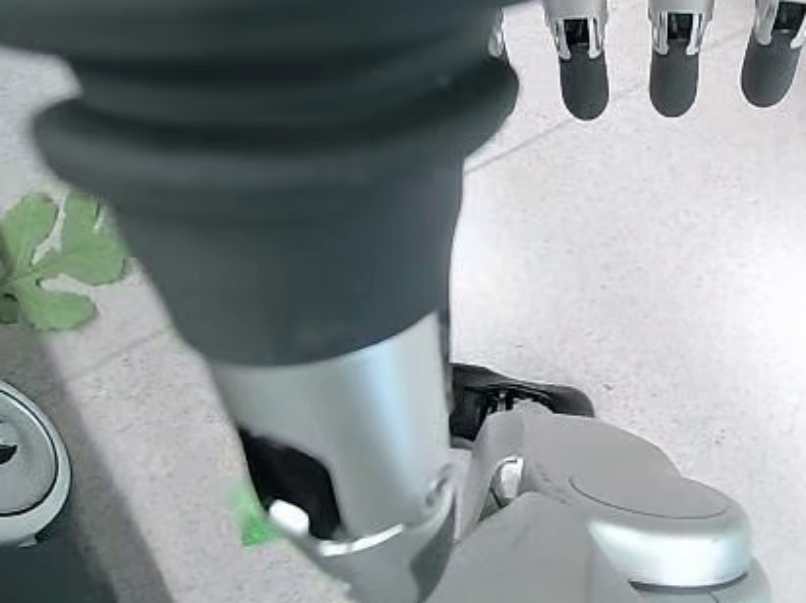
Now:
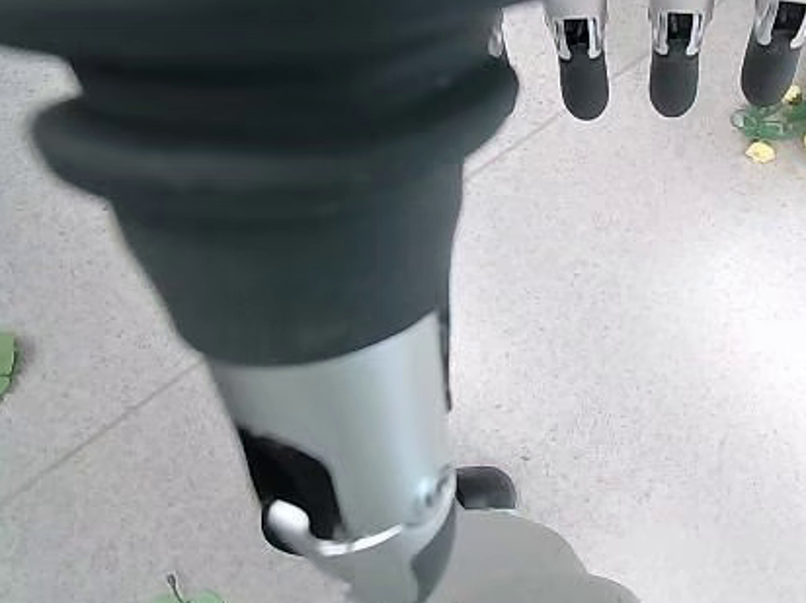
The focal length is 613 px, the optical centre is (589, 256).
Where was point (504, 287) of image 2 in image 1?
[607, 223]
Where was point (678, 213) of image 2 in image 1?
[787, 177]
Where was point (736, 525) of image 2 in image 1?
[799, 488]
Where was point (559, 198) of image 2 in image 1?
[671, 144]
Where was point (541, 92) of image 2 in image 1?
hidden
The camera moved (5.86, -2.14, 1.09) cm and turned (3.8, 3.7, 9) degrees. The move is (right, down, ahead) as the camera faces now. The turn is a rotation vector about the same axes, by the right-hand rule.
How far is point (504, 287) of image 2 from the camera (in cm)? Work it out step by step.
In image 1: (607, 223)
Lens distortion: small
Corrected for the turn = (607, 223) rotated by (-3.8, -3.7, -9) degrees = (565, 264)
Disparity in x = 565 - 504 = 61 px
Pixels from centre = 565 - 589 = -24 px
Depth = (focal length * move right - pixels from centre * move ahead) / disparity = (613 * 5.86 - (-24) * 1.09) / 61 = (3592.18 - (-26.16)) / 61 = 3618.34 / 61 = 59.3 cm
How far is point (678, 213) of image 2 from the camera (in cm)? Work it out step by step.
In image 1: (787, 177)
Lens distortion: small
Corrected for the turn = (787, 177) rotated by (-3.8, -3.7, -9) degrees = (732, 193)
Disparity in x = 732 - 678 = 54 px
Pixels from centre = 732 - 589 = 143 px
Depth = (focal length * move right - pixels from centre * move ahead) / disparity = (613 * 5.86 - 143 * 1.09) / 54 = (3592.18 - 155.87) / 54 = 3436.31 / 54 = 63.6 cm
